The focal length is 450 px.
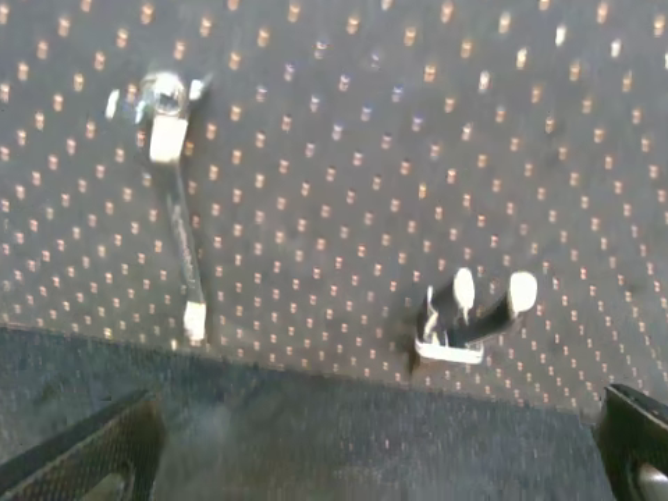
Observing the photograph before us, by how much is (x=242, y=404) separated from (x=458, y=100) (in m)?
0.271

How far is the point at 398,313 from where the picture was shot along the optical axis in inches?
12.43

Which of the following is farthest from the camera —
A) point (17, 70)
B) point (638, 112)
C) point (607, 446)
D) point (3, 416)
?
point (3, 416)

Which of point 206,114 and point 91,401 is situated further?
point 91,401

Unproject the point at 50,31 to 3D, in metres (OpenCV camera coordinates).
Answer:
(-0.129, -0.101, 0.217)

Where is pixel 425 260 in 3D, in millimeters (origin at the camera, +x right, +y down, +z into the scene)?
(58, 6, 280)

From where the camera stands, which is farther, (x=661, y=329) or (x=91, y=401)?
(x=91, y=401)

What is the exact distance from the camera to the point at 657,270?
0.854 ft

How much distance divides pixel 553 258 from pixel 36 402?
0.371m

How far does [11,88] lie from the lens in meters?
0.239

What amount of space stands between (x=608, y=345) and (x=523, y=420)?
0.101m

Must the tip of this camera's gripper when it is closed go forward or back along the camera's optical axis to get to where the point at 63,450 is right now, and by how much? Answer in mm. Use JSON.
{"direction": "back", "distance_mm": 19}

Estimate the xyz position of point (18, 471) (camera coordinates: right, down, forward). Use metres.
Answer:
(-0.047, 0.033, 0.071)

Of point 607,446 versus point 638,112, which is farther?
point 638,112

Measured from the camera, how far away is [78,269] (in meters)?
0.324

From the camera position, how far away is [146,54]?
0.218 m

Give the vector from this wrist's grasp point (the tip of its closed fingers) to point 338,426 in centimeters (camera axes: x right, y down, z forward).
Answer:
(-0.3, 10.0, 25.3)

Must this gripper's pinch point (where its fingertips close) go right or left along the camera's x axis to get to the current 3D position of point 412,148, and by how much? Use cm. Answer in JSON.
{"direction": "right", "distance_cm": 3.3}

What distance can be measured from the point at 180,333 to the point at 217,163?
0.545 feet

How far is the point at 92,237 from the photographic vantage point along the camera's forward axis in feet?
0.993

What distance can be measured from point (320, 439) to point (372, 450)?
40 mm

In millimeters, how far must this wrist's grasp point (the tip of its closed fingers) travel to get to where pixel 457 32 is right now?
168

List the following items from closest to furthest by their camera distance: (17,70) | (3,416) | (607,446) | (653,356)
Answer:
(607,446) < (17,70) < (653,356) < (3,416)

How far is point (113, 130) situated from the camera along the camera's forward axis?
0.812ft

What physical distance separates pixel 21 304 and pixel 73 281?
0.060 metres

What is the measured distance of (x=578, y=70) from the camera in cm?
19.4

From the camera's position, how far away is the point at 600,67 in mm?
192
